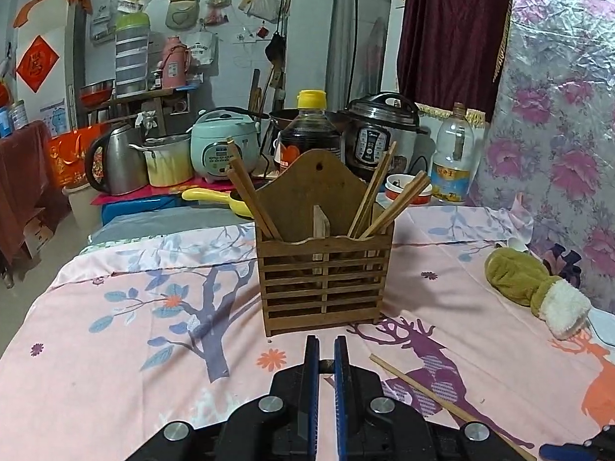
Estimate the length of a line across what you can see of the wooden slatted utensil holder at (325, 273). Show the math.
Actual span ≈ 20.3 cm
Opposite edges: (316, 150), (333, 326)
Apparent span = sqrt((333 - 316)^2 + (326 - 150)^2) = 177 px
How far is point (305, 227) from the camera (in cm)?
35.0
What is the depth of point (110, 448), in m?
0.185
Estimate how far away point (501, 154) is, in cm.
64.7
